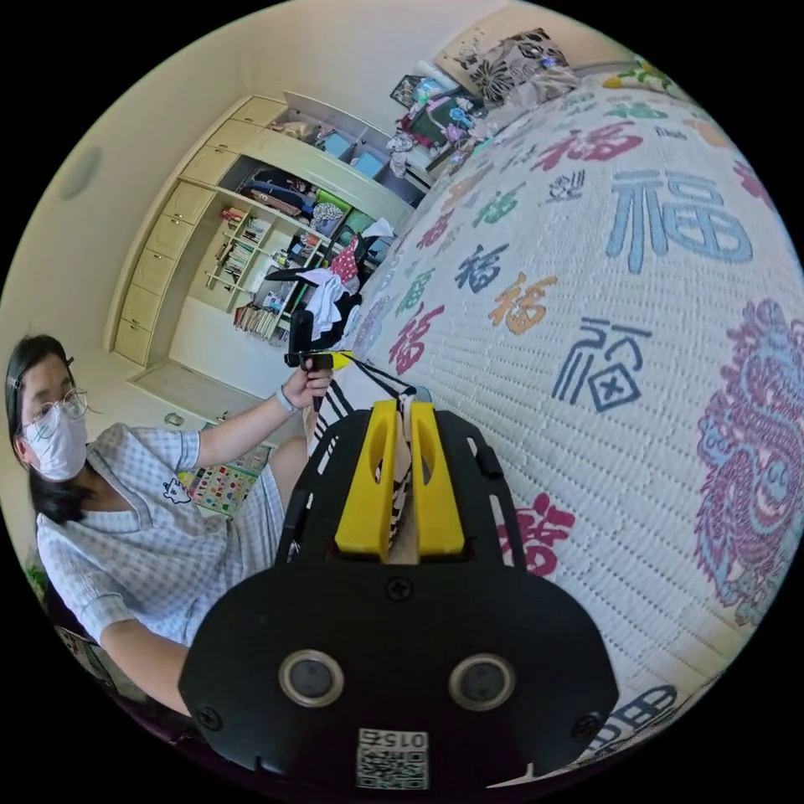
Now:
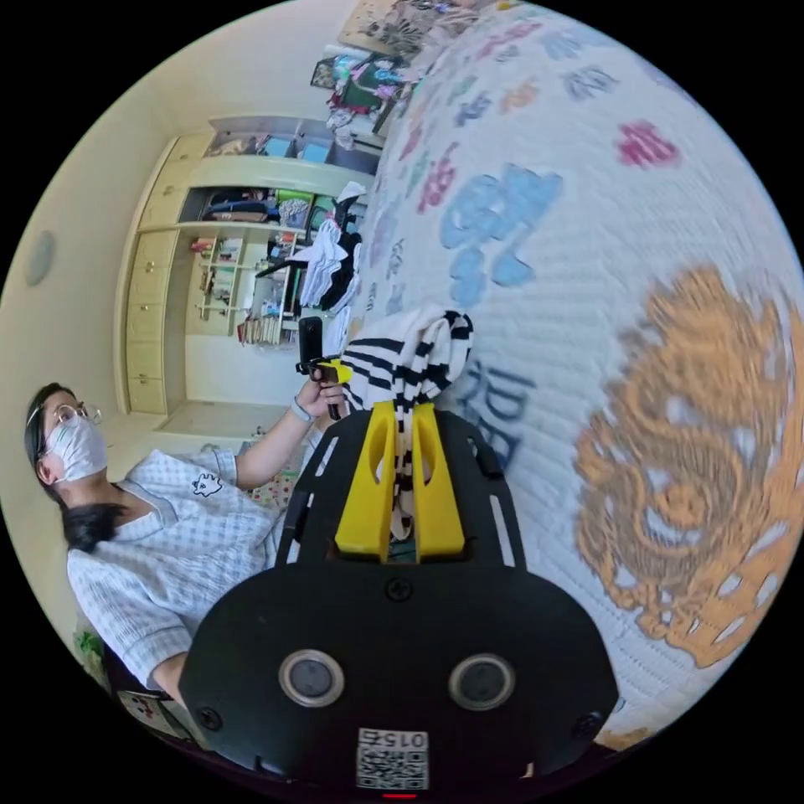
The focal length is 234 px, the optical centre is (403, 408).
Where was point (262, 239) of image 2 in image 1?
[289, 231]
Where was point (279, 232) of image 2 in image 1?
[306, 232]
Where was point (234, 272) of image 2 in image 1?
[252, 253]
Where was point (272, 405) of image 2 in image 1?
[246, 393]
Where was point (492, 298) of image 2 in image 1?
hidden
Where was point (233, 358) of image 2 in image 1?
[223, 334]
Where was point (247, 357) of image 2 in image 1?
[237, 339]
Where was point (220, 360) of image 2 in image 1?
[211, 332]
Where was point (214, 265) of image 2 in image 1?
[236, 239]
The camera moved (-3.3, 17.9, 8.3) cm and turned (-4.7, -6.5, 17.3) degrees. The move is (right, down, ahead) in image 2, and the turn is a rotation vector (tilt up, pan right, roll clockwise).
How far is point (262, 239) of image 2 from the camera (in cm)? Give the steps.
In image 1: (289, 231)
Lens distortion: too large to triangulate
Depth by eye ~ 195.1 cm
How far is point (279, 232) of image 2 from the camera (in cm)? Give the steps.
In image 1: (306, 232)
Lens distortion: too large to triangulate
Depth by eye ~ 176.5 cm
